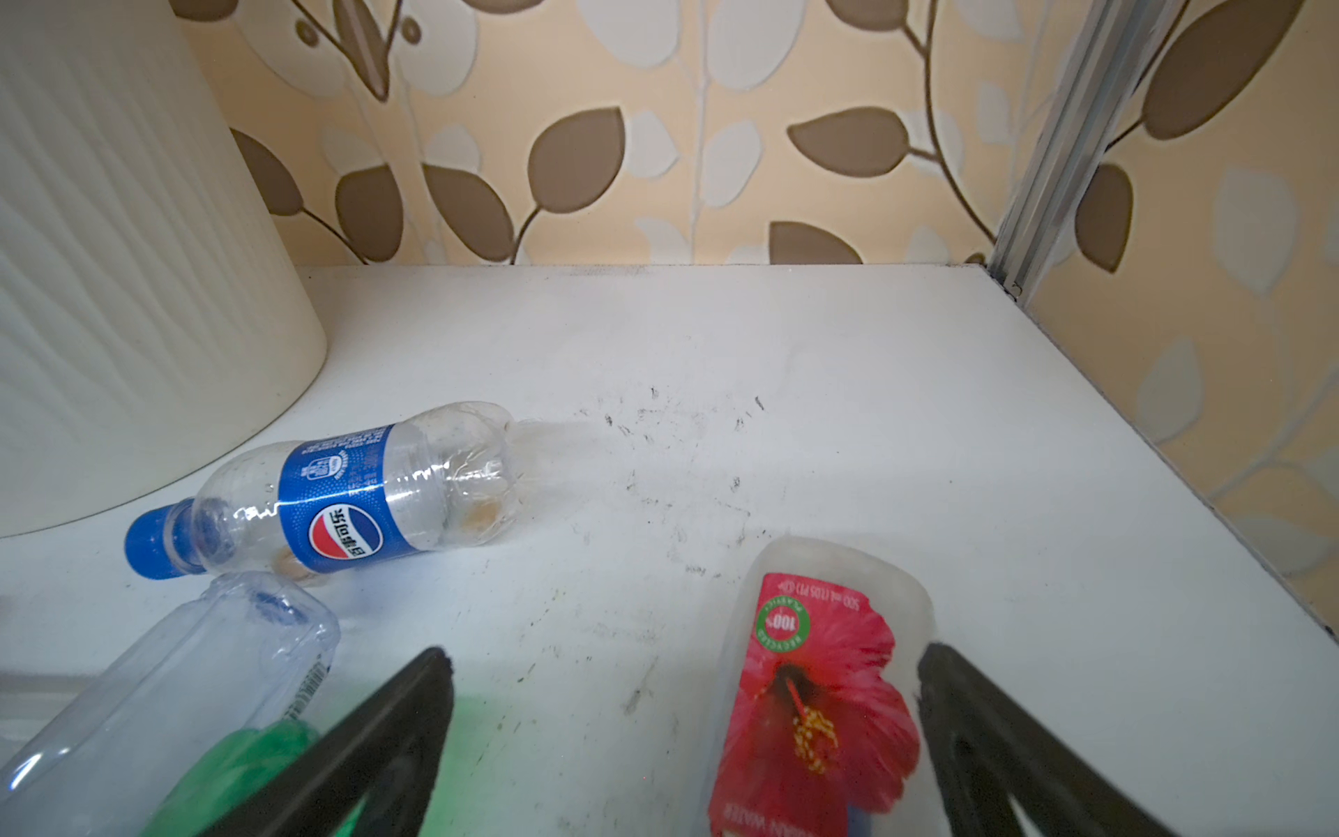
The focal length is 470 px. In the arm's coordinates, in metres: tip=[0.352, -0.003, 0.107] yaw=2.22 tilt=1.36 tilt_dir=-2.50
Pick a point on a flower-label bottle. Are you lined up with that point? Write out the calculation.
Flower-label bottle: at (818, 696)
Going straight down, the gripper lands at: (681, 816)
Offset right in the image ~ 0.035 m
Offset up in the image ~ 0.008 m
Image right, in the arm's axes = (cos(yaw), sin(yaw)) = (cos(2.22), sin(2.22)) = (-0.605, 0.797)
Image up, in the arm's axes = (-sin(yaw), cos(yaw)) = (-0.797, -0.605)
Move = offset right * image right + offset up * image up = 0.035 * (-0.605, 0.797) + 0.008 * (-0.797, -0.605) = (-0.028, 0.023) m
Target = tip + move = (0.352, -0.003) + (-0.028, 0.023) = (0.324, 0.020) m
Distance to move = sqrt((-0.028)**2 + 0.023**2) = 0.036 m
Lined up (within 0.02 m)? 0.036 >= 0.02, so no
